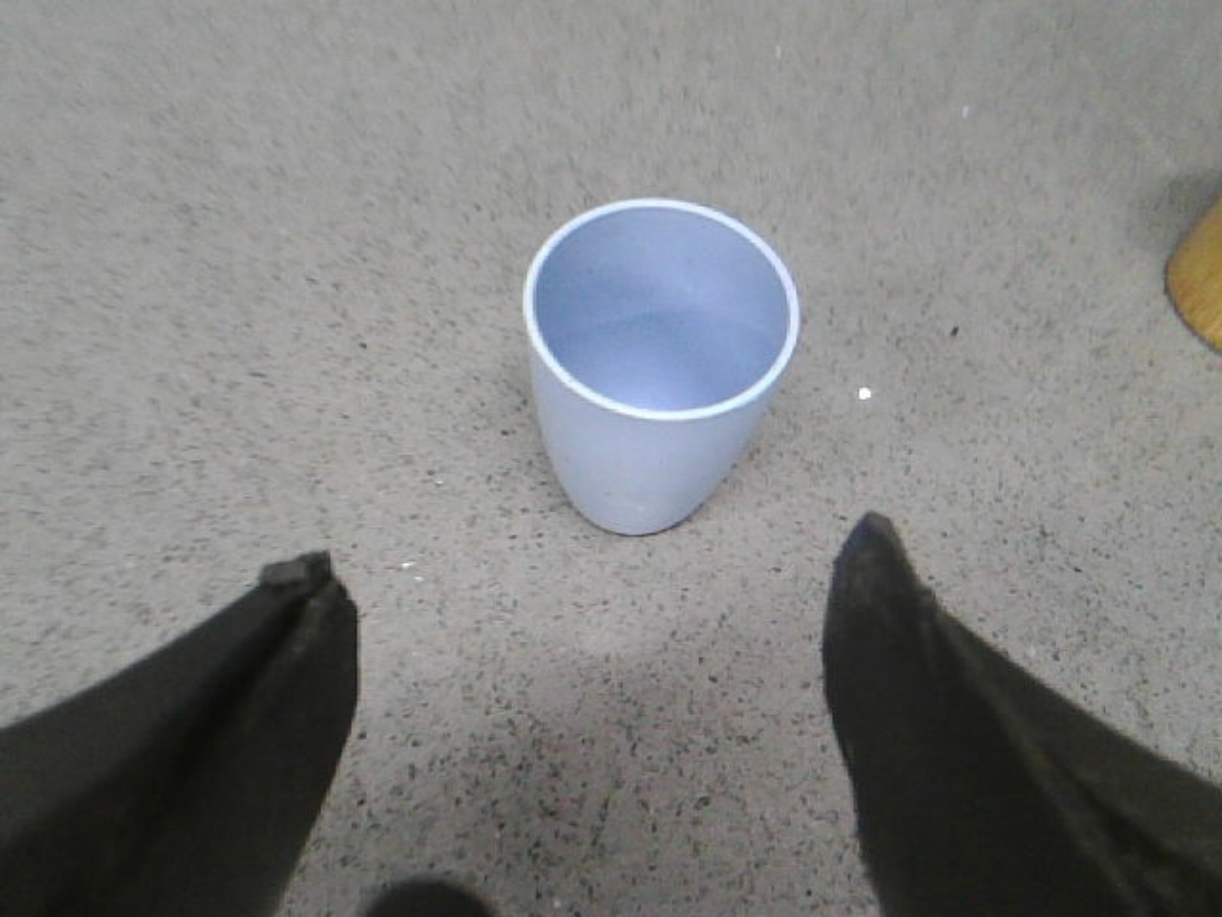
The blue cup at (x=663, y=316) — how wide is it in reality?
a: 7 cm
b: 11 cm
a
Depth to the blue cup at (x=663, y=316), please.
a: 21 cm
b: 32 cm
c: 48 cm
b
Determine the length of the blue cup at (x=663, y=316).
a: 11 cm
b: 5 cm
a
